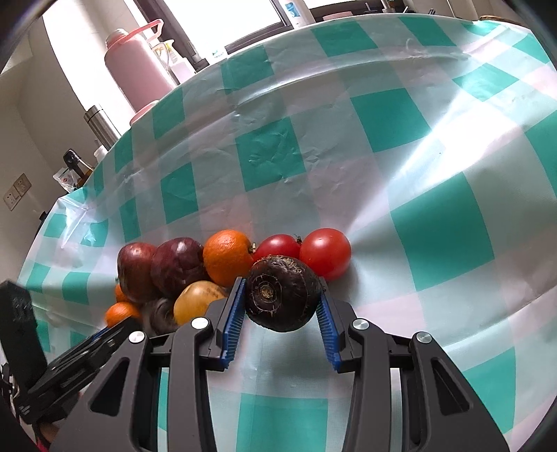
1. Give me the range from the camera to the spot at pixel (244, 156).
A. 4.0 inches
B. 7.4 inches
B.
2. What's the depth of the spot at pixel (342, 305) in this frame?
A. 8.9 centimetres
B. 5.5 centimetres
A.
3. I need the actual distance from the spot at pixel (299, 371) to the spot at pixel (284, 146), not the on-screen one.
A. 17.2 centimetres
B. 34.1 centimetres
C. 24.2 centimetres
A.
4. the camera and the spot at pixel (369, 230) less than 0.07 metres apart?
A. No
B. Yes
A.
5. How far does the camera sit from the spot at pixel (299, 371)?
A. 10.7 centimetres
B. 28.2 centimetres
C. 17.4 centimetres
A.
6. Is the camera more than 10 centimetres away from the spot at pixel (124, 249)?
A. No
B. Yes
B.
